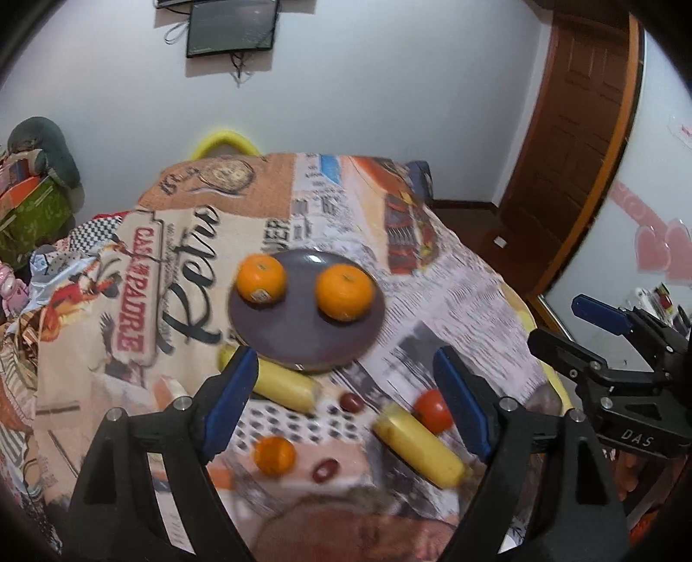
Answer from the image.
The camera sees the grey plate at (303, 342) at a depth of 11.5 inches.
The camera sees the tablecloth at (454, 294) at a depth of 14.7 inches.
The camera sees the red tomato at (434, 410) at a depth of 8.7 inches.
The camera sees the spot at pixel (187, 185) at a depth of 17.7 inches.
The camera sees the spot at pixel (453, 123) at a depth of 56.1 inches.
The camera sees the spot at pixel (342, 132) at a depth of 50.5 inches.
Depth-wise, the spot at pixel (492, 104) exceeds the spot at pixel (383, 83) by 9.5 inches.
